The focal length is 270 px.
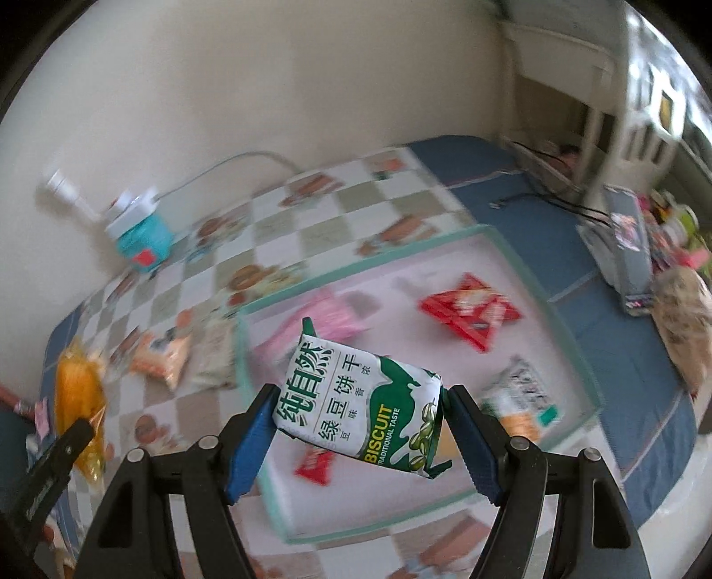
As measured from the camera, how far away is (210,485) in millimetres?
52

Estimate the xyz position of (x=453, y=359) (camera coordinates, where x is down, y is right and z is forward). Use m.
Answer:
(0.041, 0.085, 0.238)

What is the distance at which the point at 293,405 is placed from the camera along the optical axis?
0.315ft

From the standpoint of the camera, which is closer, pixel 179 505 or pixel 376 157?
pixel 179 505

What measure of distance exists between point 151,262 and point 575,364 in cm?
62.8

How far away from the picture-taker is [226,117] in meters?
0.314

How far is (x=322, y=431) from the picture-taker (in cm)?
9.1

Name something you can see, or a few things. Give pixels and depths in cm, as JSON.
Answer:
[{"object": "green-and-white biscuit pack", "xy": [361, 410], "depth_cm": 9.4}, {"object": "shallow green-rimmed tray", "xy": [552, 312], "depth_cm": 21.7}]

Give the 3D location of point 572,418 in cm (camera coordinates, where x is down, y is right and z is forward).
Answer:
(9.7, 19.7, 18.5)

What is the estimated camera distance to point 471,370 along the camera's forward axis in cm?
23.0

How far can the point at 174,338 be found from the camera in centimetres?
30.4

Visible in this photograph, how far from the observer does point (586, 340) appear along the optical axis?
0.723 feet

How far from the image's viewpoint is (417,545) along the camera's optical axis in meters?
0.161

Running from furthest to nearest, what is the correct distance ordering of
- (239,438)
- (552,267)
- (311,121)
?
(311,121), (552,267), (239,438)

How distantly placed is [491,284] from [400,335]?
0.381 ft

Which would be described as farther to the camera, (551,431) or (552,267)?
(552,267)

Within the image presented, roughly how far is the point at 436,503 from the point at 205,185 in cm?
55.4

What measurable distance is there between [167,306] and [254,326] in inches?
7.26
